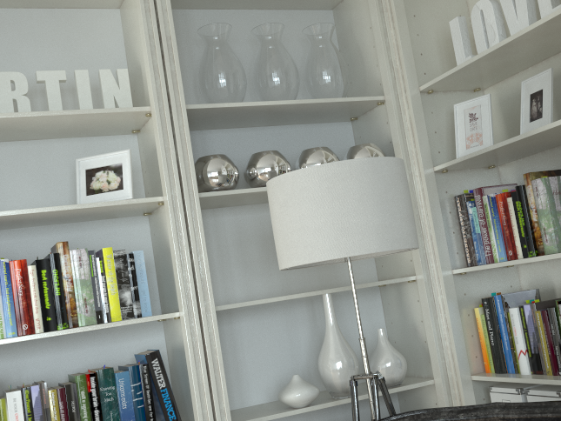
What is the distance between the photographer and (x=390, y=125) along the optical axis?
10.2ft

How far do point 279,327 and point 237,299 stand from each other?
8.4 inches

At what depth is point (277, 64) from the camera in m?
3.09

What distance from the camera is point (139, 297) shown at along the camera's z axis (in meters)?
2.66

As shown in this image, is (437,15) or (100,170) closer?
(100,170)

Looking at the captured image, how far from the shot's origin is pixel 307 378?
3156 millimetres

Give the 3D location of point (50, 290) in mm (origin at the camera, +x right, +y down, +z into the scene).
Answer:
(-764, 264, 2538)

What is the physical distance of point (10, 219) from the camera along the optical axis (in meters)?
2.58

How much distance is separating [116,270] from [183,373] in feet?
1.49

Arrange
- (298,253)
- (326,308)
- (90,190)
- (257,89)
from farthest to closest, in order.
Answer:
(257,89) → (326,308) → (90,190) → (298,253)

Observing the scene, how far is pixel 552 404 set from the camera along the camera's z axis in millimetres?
1957

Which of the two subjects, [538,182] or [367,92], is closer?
[538,182]

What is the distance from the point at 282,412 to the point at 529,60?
157cm

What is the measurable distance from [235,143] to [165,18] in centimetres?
64

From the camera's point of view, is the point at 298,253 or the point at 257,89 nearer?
the point at 298,253

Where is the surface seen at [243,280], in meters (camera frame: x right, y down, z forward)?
(-0.15, 0.28, 3.12)

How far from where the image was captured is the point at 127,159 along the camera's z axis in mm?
2720

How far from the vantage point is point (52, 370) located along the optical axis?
277 cm

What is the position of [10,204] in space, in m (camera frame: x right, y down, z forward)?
(-0.99, -0.02, 2.81)

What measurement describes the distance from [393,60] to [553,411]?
1.63 m

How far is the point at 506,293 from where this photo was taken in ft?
9.61

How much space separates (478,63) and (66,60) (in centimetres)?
156

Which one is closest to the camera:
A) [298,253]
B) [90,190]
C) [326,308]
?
[298,253]
